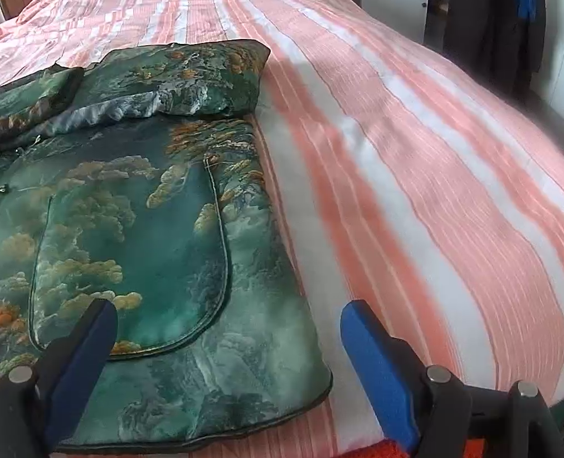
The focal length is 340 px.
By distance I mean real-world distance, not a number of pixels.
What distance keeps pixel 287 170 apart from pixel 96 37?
79.2cm

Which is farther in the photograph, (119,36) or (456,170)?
(119,36)

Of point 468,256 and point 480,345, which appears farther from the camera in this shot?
point 468,256

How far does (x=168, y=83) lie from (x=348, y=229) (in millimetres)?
244

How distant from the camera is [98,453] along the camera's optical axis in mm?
133

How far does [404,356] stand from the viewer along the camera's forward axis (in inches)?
3.40

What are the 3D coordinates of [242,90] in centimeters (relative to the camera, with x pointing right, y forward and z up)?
(-3.9, 34.7, 14.8)

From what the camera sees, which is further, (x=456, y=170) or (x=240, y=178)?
(x=456, y=170)

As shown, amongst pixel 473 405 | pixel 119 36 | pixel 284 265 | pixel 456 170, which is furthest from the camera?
pixel 119 36

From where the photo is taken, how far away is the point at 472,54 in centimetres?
133.1

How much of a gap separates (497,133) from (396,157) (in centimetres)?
15.8

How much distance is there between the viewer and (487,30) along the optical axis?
1.208 m

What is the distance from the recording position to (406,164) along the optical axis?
1.039 feet

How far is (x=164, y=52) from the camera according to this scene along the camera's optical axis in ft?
1.337

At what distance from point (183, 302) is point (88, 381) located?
0.358 feet

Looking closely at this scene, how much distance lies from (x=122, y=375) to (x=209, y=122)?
25.3 centimetres

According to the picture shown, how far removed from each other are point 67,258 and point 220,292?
0.384 feet

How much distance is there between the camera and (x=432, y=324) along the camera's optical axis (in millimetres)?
204

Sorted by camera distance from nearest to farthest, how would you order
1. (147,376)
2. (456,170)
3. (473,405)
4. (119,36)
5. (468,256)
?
1. (473,405)
2. (147,376)
3. (468,256)
4. (456,170)
5. (119,36)

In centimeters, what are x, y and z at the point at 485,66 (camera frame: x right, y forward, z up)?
(105.6, 136.9, 77.7)

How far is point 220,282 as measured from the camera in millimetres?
189

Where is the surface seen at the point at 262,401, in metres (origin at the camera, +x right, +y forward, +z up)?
(-0.007, 0.144, -0.079)

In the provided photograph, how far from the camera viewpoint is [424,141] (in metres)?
0.341
